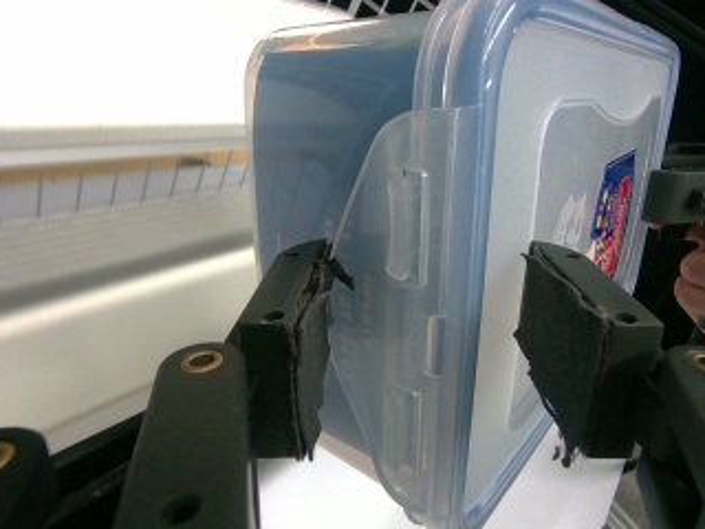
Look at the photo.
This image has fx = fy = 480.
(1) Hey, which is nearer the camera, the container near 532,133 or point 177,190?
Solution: the container near 532,133
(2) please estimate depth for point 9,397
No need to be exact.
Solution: 268 mm
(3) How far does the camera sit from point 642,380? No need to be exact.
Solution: 70 mm
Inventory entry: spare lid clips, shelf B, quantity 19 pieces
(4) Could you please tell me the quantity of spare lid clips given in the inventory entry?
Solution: 19 pieces
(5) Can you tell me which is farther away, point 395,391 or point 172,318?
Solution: point 172,318
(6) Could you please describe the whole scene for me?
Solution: A clear, bluish plastic container with a clip-on lid stands on its side between the two black jaws of a gripper. The lid has a red and blue label, and part of someone's fingers can be seen at the right edge. A bright white area fills the upper left, and the background at the right is dark.
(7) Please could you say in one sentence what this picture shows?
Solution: The picture shows a translucent plastic container with a latching lid, seen close up between a gripper's black jaws.
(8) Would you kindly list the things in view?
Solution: Plastic container, black gripper jaws, part of a hand
